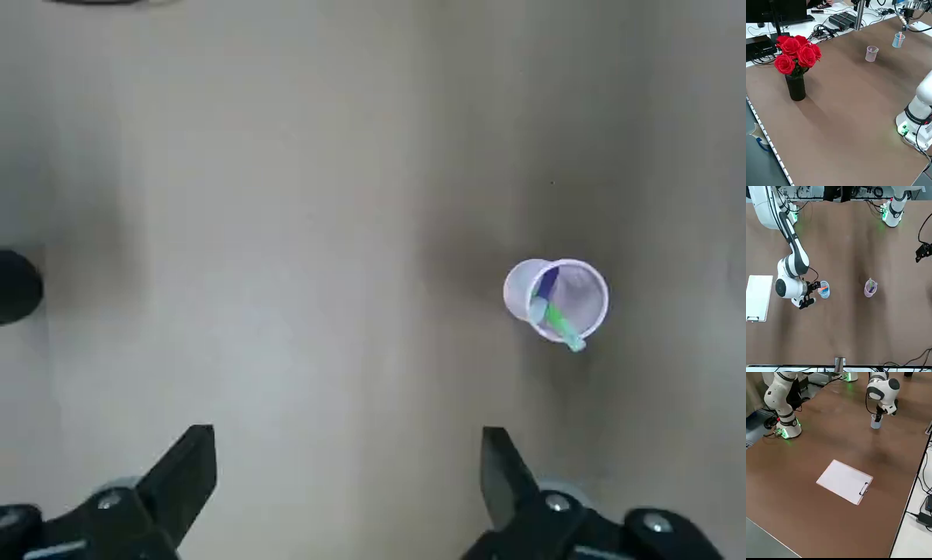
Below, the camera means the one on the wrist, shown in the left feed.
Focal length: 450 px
> Which way should the end effector shift to line up with the green pen at <561, 325>, left or right?
right
> Give the along-axis distance from the fingertip plane to the green pen at <561, 325>. No need to be exact.
approx. 13 inches
